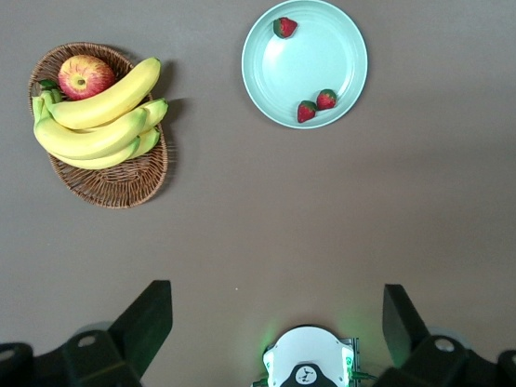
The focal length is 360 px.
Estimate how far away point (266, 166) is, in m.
0.641
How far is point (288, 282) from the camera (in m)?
0.708
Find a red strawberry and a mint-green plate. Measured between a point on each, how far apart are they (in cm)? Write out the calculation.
Red strawberry: pixel (284, 26), depth ≈ 54.6 cm
Mint-green plate: pixel (285, 71), depth ≈ 59.1 cm
Offset in the image plane ≈ 5.6 cm
Depth offset = 59.1 - 54.6 = 4.5 cm
Distance = √(offset in the image plane² + depth offset²) = √(5.6² + 4.5²) = 7.2 cm
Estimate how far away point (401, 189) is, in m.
0.651
